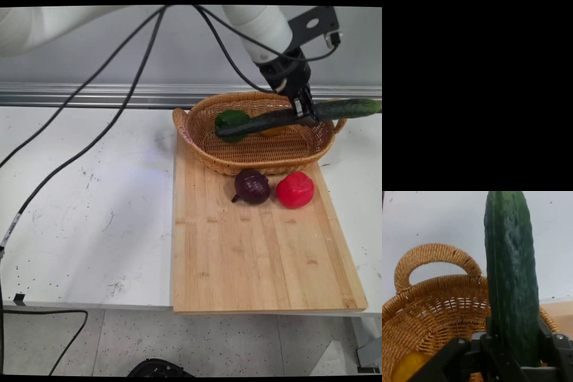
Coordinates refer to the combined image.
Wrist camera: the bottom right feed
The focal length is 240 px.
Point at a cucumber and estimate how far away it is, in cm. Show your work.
Pixel: (511, 279)
Edge pixels: (488, 281), (536, 276)
Span in pixels = sqrt((536 - 488)^2 + (281 - 276)^2) = 48 px
True span: about 2.9 cm
Distance = focal length * true span / span in pixels = 240 * 2.9 / 48 = 14.5 cm
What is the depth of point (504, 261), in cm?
13.6
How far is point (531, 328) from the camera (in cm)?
14.0
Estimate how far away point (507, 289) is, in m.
0.137
